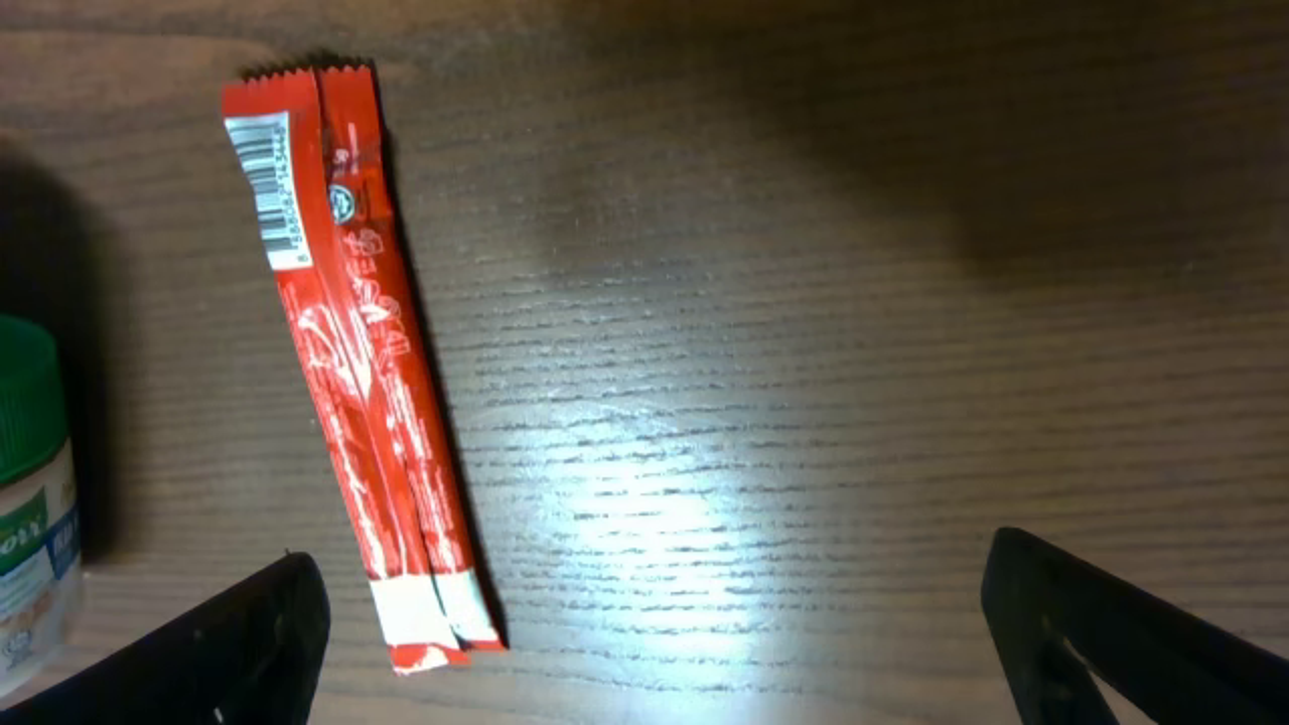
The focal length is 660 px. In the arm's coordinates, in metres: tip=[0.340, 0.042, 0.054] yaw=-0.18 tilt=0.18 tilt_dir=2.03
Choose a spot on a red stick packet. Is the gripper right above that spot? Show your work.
Red stick packet: at (303, 117)
Where the gripper would land: (669, 429)
Error right in the image ~ -0.078 m
Error up in the image ~ 0.070 m
Image right, in the arm's axes = (cos(yaw), sin(yaw)) = (cos(-0.18), sin(-0.18)) = (0.984, -0.179)
Image up, in the arm's axes = (-sin(yaw), cos(yaw)) = (0.179, 0.984)
Move = error right * image right + error up * image up = -0.078 * (0.984, -0.179) + 0.070 * (0.179, 0.984) = (-0.064, 0.083) m
Goal = tip + move = (0.340, 0.042) + (-0.064, 0.083) = (0.276, 0.125) m
Length of the move = sqrt((-0.064)**2 + 0.083**2) = 0.105 m
Lined up (within 0.02 m)? 0.105 >= 0.02, so no
